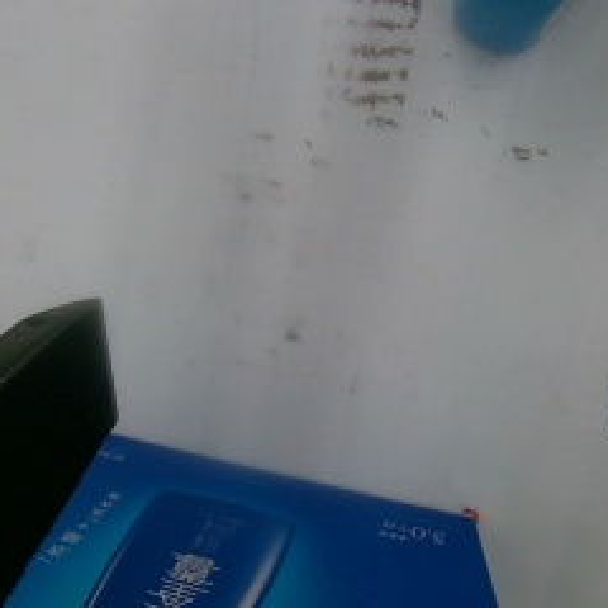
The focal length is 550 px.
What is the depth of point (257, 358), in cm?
29.4
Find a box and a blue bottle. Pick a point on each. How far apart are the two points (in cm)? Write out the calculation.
Box: at (193, 530), depth ≈ 23.8 cm
Blue bottle: at (495, 31), depth ≈ 23.9 cm
Difference in the image plane ≈ 25.4 cm
Depth difference = 23.9 - 23.8 = 0.1 cm
Straight-line distance = √(difference in the image plane² + depth difference²) = √(25.4² + 0.1²) = 25.4 cm
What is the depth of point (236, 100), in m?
0.275
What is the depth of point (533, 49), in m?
0.253
